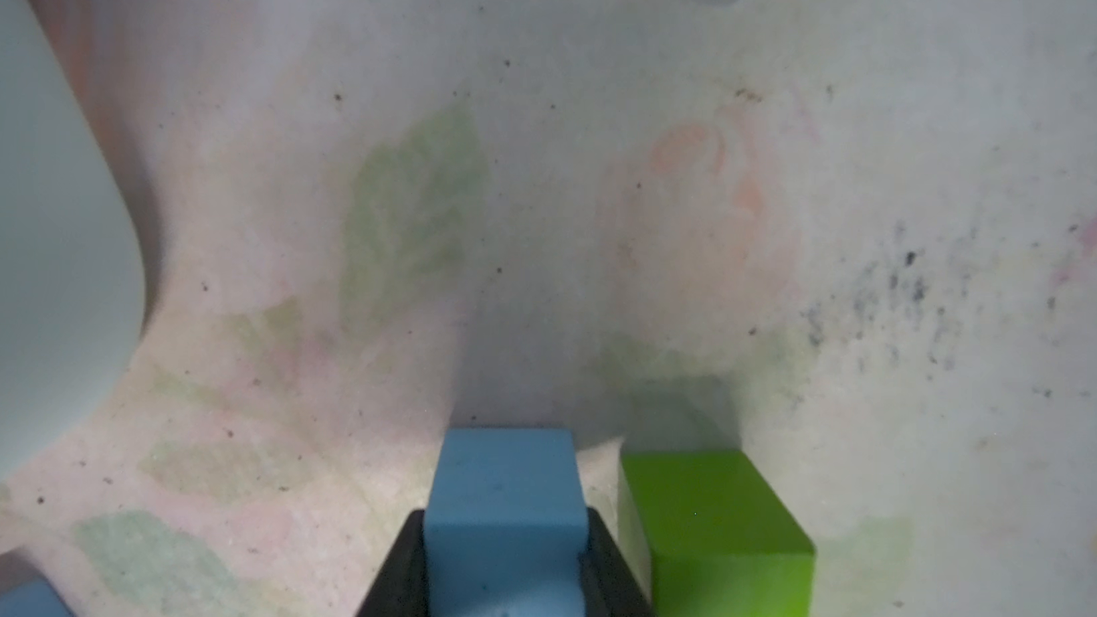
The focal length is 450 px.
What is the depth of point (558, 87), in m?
0.09
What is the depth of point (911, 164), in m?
0.09
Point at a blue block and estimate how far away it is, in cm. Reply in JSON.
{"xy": [508, 529], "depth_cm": 8.1}
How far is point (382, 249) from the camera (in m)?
0.10
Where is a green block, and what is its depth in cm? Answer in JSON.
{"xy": [717, 548], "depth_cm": 8.4}
